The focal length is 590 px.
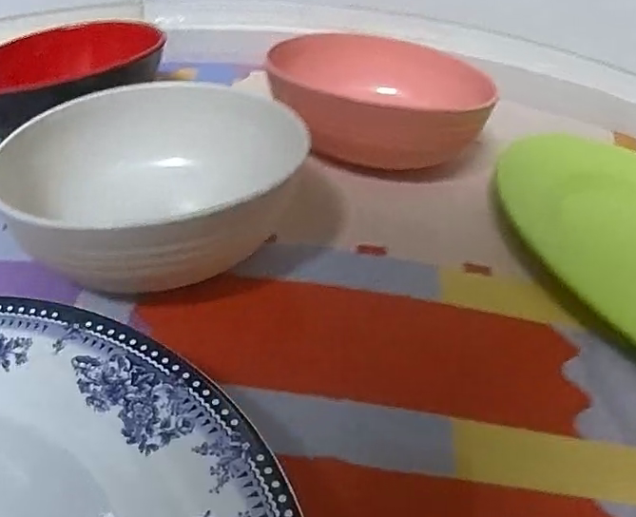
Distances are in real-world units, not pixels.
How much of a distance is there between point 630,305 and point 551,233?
0.165ft

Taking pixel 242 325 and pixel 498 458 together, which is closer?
pixel 498 458

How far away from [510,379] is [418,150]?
0.414 ft

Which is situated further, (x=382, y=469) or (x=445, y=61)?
(x=445, y=61)

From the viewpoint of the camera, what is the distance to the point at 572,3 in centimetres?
37.3

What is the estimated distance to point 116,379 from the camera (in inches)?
5.77

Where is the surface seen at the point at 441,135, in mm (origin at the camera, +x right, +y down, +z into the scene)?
(60, -62, 278)

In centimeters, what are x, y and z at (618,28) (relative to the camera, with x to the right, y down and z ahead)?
(22.3, -18.8, 37.7)

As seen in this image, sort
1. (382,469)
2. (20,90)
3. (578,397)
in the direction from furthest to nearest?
(20,90), (578,397), (382,469)

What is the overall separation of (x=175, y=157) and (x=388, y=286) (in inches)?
4.46

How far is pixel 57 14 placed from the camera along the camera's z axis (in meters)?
0.395

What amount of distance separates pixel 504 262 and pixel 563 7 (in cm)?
24.1

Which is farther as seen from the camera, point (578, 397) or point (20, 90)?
point (20, 90)

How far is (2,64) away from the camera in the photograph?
0.309 meters

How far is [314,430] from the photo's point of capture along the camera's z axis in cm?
17.8

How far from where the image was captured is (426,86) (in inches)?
13.69

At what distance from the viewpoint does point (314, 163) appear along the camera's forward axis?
314 mm

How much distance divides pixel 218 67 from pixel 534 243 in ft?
0.849

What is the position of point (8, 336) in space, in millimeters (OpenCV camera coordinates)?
(-89, 19, 153)

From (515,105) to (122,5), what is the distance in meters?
0.287

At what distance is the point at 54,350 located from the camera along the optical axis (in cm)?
15.2

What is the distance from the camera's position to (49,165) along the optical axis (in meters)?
0.239

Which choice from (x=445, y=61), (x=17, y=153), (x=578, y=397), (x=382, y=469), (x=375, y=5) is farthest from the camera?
(x=375, y=5)
